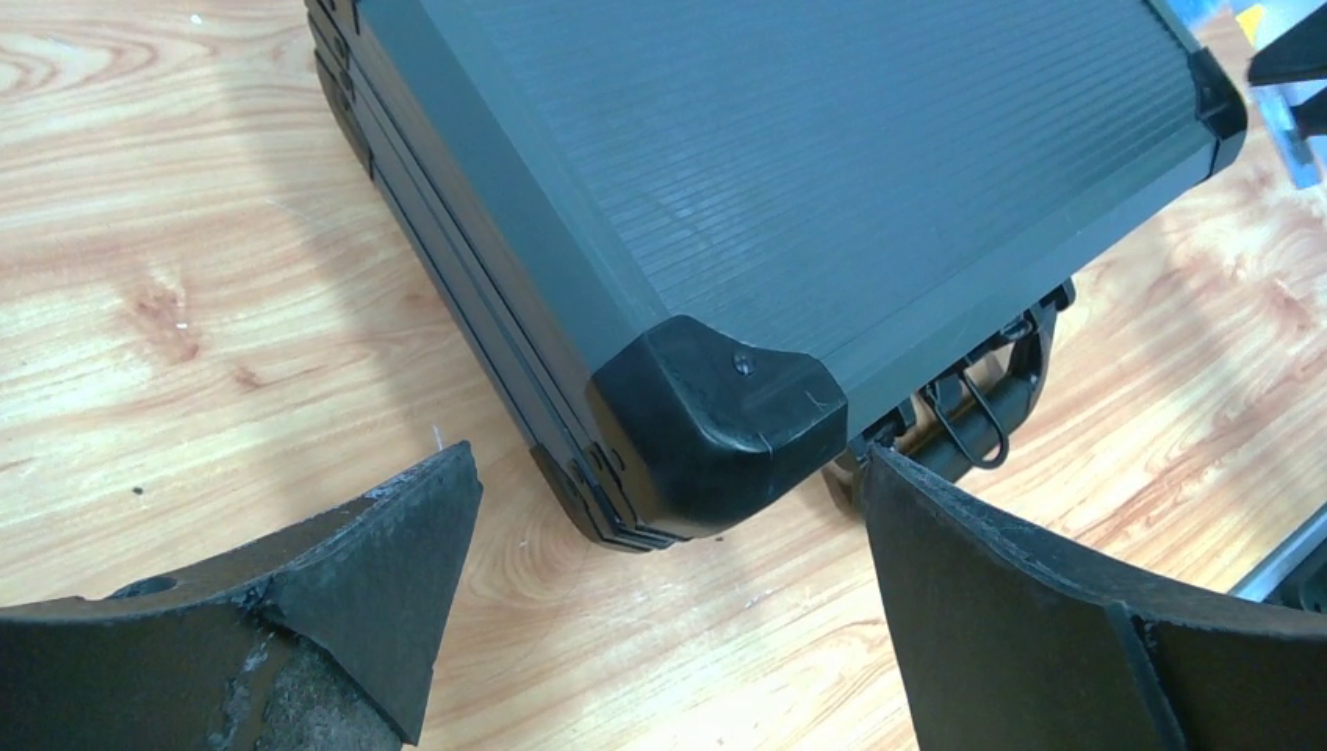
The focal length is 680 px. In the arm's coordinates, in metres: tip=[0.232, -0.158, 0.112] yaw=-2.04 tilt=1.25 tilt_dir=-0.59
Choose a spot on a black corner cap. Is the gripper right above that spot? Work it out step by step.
Black corner cap: at (720, 413)
Going straight down, the gripper lands at: (659, 467)
Gap right in the image ≈ 0.011 m
Gap up in the image ≈ 0.011 m
Image right, in the arm's axes = (cos(yaw), sin(yaw)) = (cos(-2.04), sin(-2.04)) = (-0.452, -0.892)
Image up, in the arm's axes = (-sin(yaw), cos(yaw)) = (0.892, -0.452)
Move = gap right · image right + gap up · image up = 0.011 · (-0.452, -0.892) + 0.011 · (0.892, -0.452) = (0.005, -0.015) m
Target = tip + move = (0.232, -0.158) + (0.005, -0.015) = (0.237, -0.173) m
Length of the move = √(0.005² + (-0.015)²) = 0.016 m
Lined up (within 0.02 m)? 0.016 < 0.02, so yes
